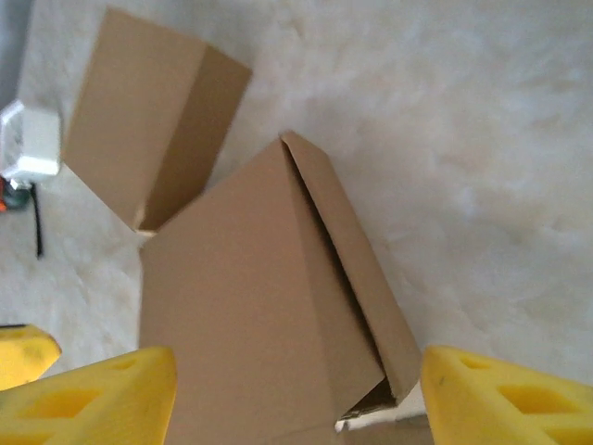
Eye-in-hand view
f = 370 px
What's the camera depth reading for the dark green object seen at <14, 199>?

Approx. 0.491 m.

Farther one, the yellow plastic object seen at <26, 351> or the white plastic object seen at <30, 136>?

The white plastic object.

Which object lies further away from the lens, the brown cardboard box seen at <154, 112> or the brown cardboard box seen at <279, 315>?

The brown cardboard box seen at <154, 112>.

